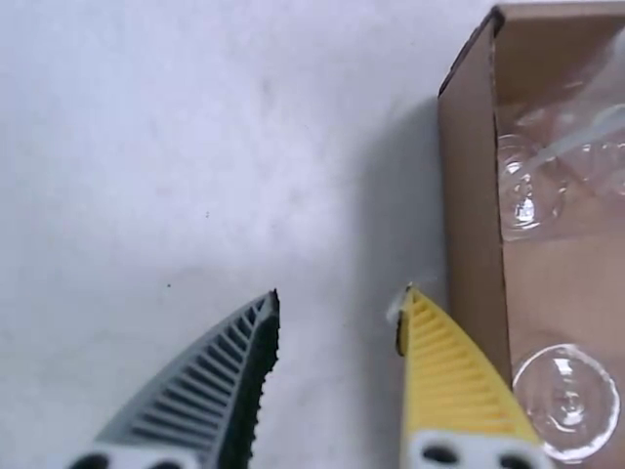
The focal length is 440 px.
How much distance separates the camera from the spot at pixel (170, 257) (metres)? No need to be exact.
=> 0.16 metres
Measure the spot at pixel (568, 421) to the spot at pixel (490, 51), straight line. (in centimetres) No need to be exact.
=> 13 centimetres
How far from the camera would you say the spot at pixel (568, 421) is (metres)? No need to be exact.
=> 0.16 metres
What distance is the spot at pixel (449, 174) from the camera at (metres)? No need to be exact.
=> 0.16 metres
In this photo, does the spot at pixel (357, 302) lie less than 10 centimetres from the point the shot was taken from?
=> No
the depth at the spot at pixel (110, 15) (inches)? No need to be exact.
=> 7 inches
